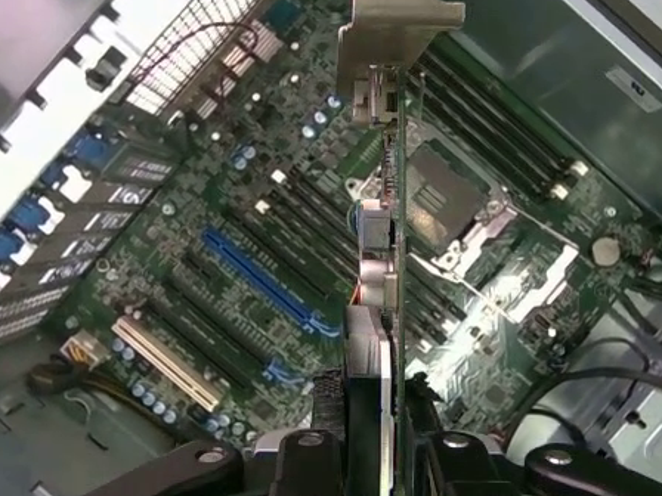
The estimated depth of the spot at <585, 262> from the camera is 392 millimetres.
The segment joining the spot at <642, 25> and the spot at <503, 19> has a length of 86 millimetres.
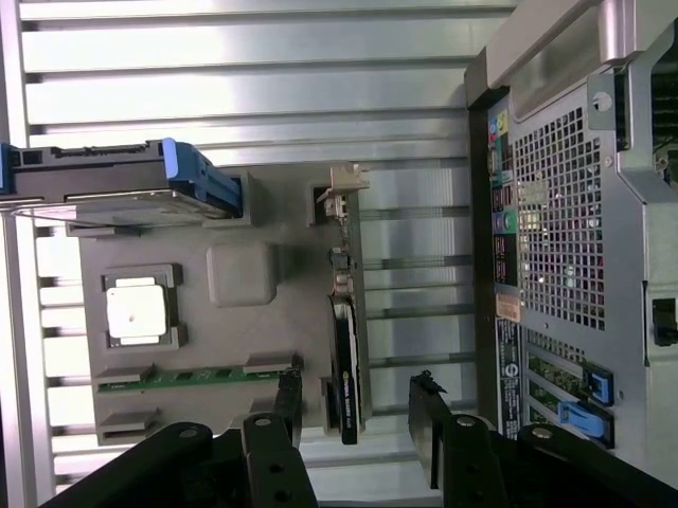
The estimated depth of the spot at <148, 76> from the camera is 326 millimetres.
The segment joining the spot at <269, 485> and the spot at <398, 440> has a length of 288 millimetres.
